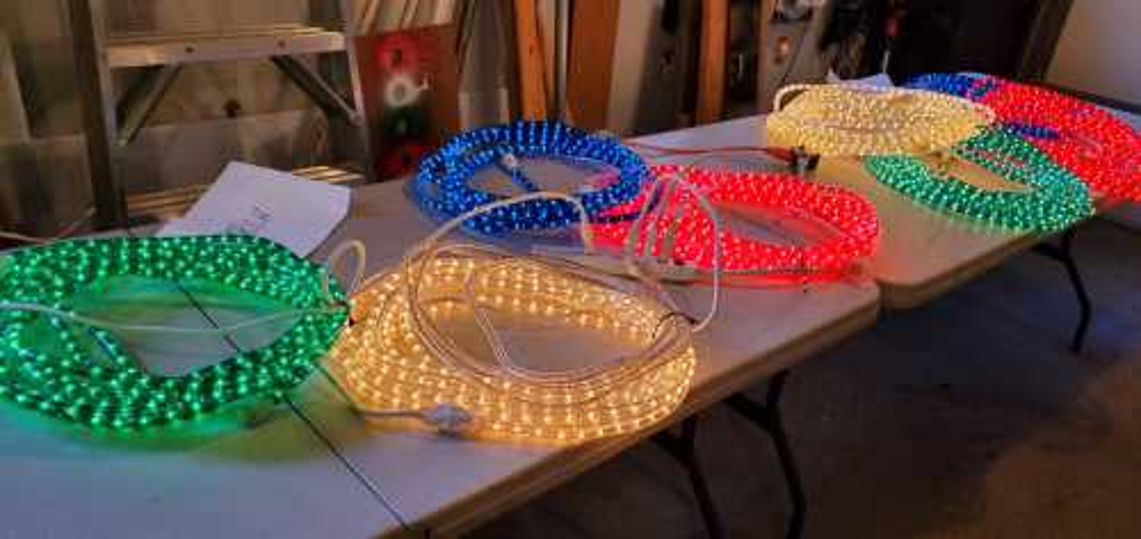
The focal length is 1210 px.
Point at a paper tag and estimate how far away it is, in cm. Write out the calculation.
Position in the image: (265, 208)
Edges: (163, 227), (348, 208)
Apparent span = √((348 − 163)² + (227 − 208)²) = 186 px
Actual span ≈ 27.3 cm
Distance = focal length × actual span ÷ apparent span = 1210 × 27.3 ÷ 186 = 177.6 cm
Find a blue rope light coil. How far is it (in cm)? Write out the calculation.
Position in the image: (505, 154)
Edges: (411, 183), (649, 170)
Apparent span = √((649 − 411)² + (183 − 170)²) = 238 px
Actual span ≈ 38.7 cm
Distance = focal length × actual span ÷ apparent span = 1210 × 38.7 ÷ 238 = 196.8 cm
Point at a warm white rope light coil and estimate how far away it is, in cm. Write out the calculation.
Position in the image: (496, 380)
Edges: (345, 330), (692, 361)
Apparent span = √((692 − 345)² + (361 − 330)²) = 348 px
Actual span ≈ 42.0 cm
Distance = focal length × actual span ÷ apparent span = 1210 × 42.0 ÷ 348 = 146.0 cm
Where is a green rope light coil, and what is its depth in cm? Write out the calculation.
Position in the image: (993, 204)
Edges: (866, 165), (1091, 202)
Apparent span = √((1091 − 866)² + (202 − 165)²) = 228 px
Actual span ≈ 38.4 cm
Distance = focal length × actual span ÷ apparent span = 1210 × 38.4 ÷ 228 = 203.8 cm
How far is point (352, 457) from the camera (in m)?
1.323
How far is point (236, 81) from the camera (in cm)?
280.7
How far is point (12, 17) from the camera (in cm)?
244.4
